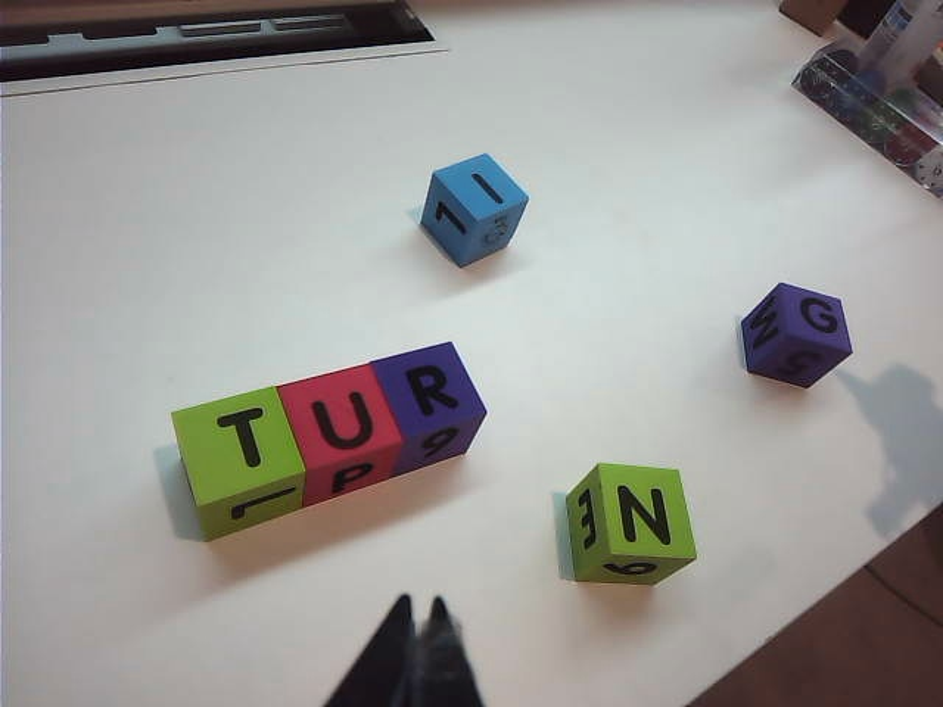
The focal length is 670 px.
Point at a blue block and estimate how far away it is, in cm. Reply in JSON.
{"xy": [473, 212], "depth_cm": 45.4}
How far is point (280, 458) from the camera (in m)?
0.325
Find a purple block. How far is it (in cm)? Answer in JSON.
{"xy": [797, 339], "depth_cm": 47.0}
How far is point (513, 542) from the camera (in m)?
0.386
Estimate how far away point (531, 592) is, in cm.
37.3
